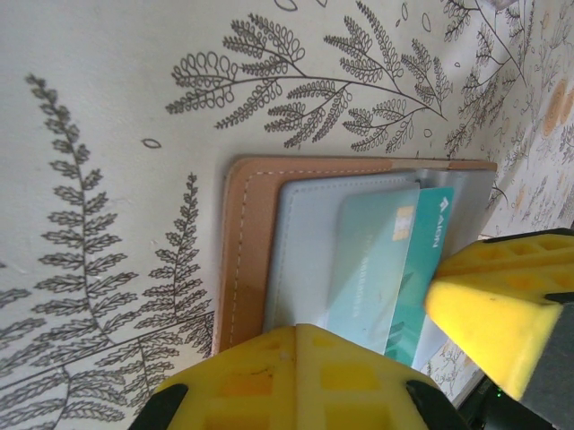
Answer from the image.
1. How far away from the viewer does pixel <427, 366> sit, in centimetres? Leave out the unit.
22.2
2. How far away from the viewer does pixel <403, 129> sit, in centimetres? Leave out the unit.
11.5
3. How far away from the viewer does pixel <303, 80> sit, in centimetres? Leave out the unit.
8.0
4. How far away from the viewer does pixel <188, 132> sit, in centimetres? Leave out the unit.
6.5
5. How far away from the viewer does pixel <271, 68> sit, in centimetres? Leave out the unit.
7.3
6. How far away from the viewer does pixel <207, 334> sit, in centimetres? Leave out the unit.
8.3
